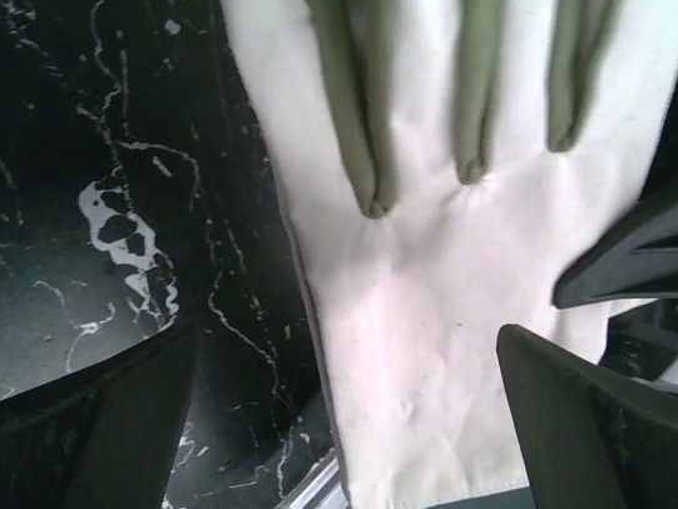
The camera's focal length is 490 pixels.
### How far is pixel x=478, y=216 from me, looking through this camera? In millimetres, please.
175 mm.

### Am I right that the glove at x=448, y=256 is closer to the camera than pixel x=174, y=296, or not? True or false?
True.

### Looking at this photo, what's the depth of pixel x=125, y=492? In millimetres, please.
102 mm.

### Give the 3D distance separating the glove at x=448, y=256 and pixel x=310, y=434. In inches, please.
6.8 in.

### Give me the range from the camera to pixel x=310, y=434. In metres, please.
0.299 m.

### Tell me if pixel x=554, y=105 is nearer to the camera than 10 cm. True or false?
False.

